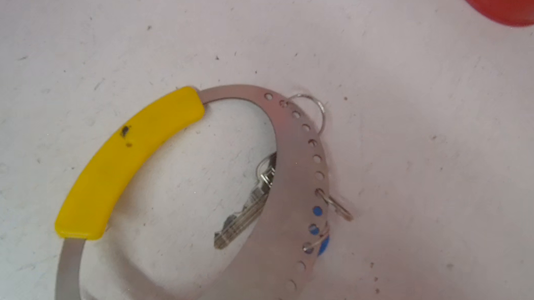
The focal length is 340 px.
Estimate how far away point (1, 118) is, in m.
0.15
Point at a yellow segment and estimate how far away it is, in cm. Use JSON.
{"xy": [172, 112], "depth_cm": 15.5}
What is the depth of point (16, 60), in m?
0.15
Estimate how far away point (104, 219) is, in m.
0.13
